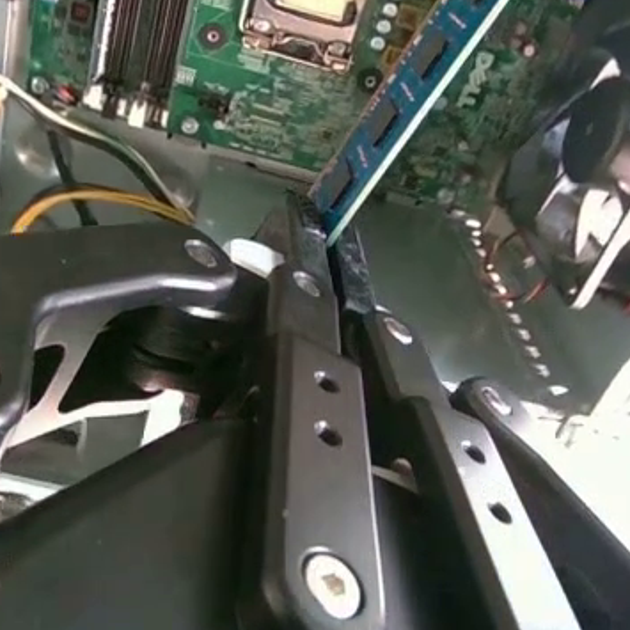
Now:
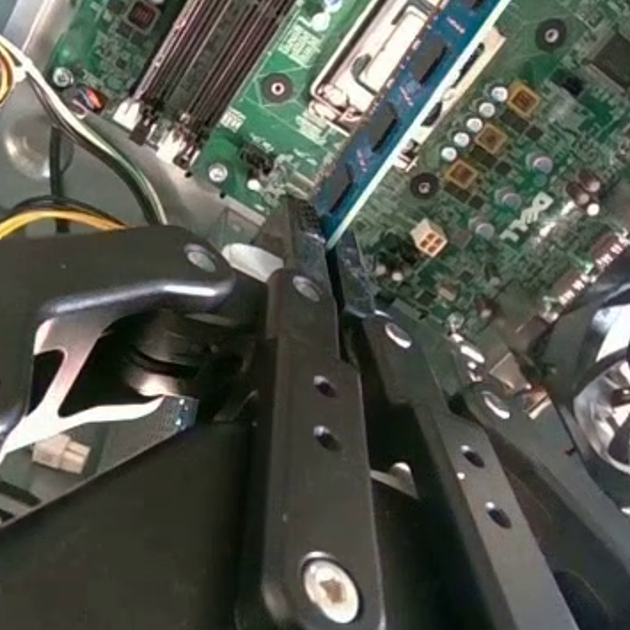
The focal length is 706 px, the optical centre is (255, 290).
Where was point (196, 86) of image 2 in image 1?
[144, 56]
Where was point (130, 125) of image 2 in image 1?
[98, 105]
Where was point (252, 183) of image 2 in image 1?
[218, 124]
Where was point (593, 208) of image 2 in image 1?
[529, 49]
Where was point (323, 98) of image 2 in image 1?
[253, 31]
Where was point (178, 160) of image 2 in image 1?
[149, 123]
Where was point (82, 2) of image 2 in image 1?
[35, 19]
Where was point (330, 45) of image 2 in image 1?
out of view
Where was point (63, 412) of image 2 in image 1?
on the gripper
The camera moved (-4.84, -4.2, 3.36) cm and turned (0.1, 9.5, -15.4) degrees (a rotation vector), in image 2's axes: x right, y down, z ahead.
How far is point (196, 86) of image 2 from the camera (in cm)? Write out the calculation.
Same point in image 1: (144, 56)
Lens distortion: small
With the camera's turn undone = (144, 56) rotated by (-0.1, -9.5, 15.4) degrees = (91, 12)
Disparity in x = 91 − 196 = -105 px
Pixels from centre = 91 − 255 = -164 px
Depth = (focal length × move right − pixels from centre × move ahead) ÷ disparity = (706 × (-4.84) − (-164) × 3.36) ÷ (-105) = (-3417.04 − (-551.04)) ÷ (-105) = -2866 ÷ (-105) = 27.3 cm
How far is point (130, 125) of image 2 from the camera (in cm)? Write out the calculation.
Same point in image 1: (98, 105)
Lens distortion: small
With the camera's turn undone = (98, 105) rotated by (-0.1, -9.5, 15.4) degrees = (30, 45)
Disparity in x = 30 − 130 = -100 px
Pixels from centre = 30 − 255 = -225 px
Depth = (focal length × move right − pixels from centre × move ahead) ÷ disparity = (706 × (-4.84) − (-225) × 3.36) ÷ (-100) = (-3417.04 − (-756)) ÷ (-100) = -2661.04 ÷ (-100) = 26.6 cm
